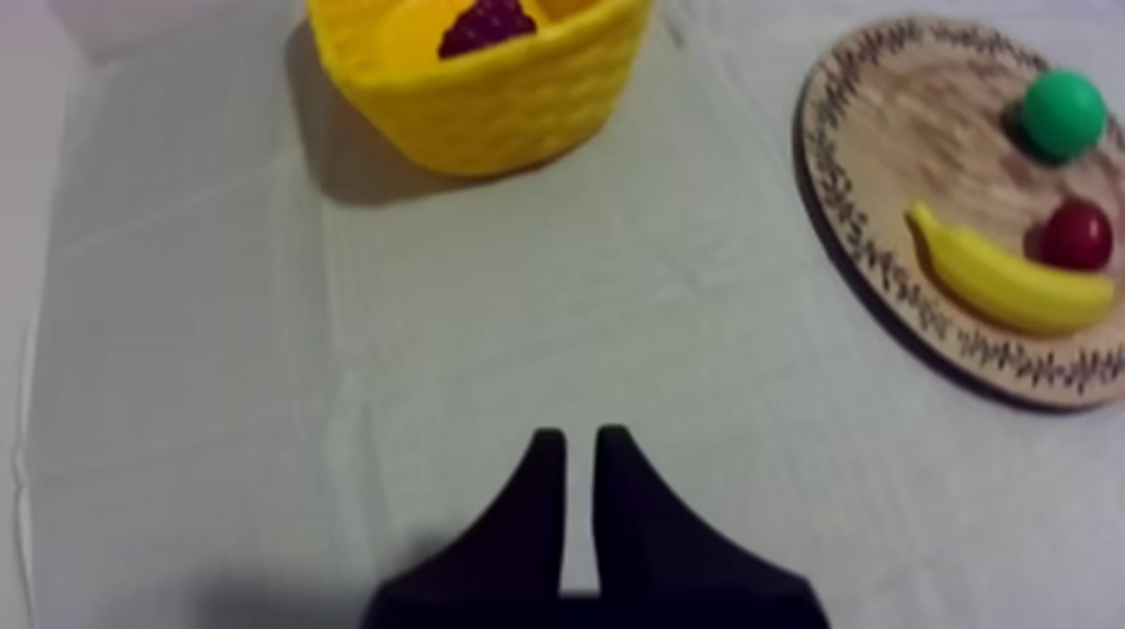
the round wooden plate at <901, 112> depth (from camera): 38.8cm
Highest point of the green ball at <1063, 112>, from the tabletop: 6.2cm
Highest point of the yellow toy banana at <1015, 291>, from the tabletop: 4.3cm
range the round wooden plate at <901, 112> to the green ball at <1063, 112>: 12.4cm
